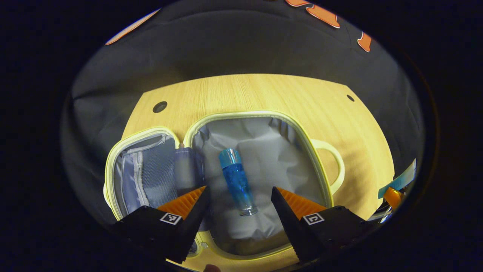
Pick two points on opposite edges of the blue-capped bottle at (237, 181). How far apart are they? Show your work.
Physical size ≈ 3.8 cm
Edges: (227, 185), (247, 179)
Size in pixels = √((247 − 227)² + (185 − 179)²) = 21 px
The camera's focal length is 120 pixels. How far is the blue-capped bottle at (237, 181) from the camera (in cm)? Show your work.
Distance from the camera = focal length × physical size / size in pixels = 120 × 3.8 / 21 = 21.7 cm
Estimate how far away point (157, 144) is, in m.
0.23
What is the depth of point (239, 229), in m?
0.17
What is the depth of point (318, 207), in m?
0.08
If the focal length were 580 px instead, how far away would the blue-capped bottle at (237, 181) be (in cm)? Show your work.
Distance from the camera = focal length × physical size / size in pixels = 580 × 3.8 / 21 = 105.0 cm
